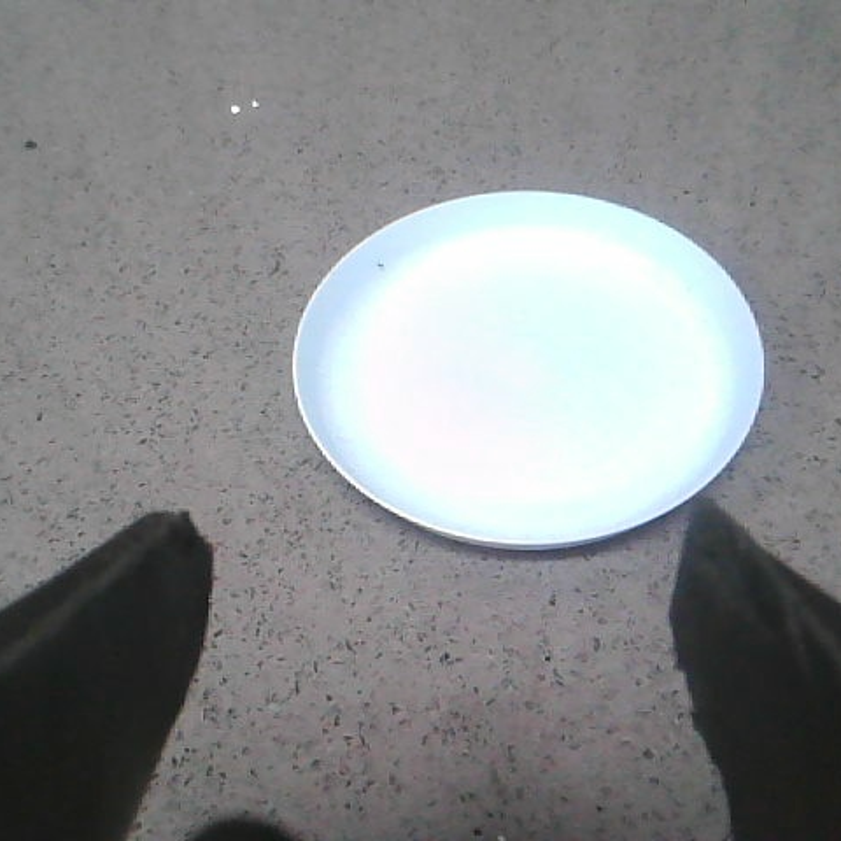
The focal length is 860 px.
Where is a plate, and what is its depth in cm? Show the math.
Location: (530, 363)
Edges: (293, 370), (764, 370)
Apparent size = 764 - 293 = 471 px
Actual size ≈ 18.2 cm
Distance from the camera = focal length × actual size / apparent size = 860 × 18.2 / 471 = 33.2 cm
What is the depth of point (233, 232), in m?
0.43
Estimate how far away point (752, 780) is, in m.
0.09
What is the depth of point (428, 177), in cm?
44.5
